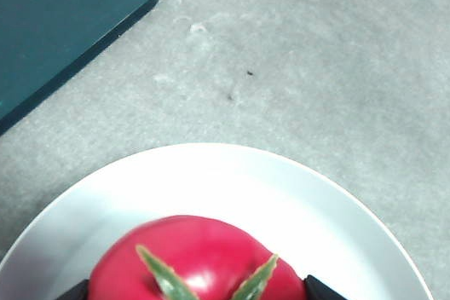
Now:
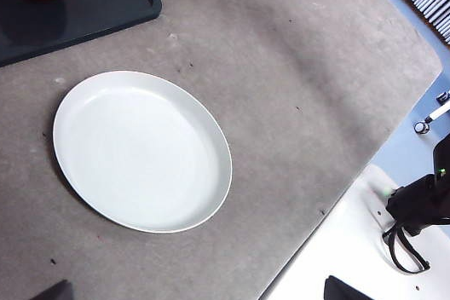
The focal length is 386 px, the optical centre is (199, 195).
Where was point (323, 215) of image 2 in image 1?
out of view
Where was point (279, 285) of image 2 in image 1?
out of view
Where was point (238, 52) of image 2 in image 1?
[328, 7]
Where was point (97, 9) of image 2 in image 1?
[34, 37]
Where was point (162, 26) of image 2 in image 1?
[171, 18]
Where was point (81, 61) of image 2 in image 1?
[23, 167]
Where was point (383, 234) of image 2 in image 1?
out of view
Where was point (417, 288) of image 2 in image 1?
out of view
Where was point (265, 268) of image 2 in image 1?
out of view
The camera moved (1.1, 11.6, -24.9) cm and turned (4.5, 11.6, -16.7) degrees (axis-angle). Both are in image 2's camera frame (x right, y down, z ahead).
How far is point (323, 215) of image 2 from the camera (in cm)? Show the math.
Match in image 1: out of view, so can't triangulate
Depth by eye: about 48.9 cm
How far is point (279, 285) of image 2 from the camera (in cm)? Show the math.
Match in image 1: out of view, so can't triangulate
Depth by eye: about 41.3 cm
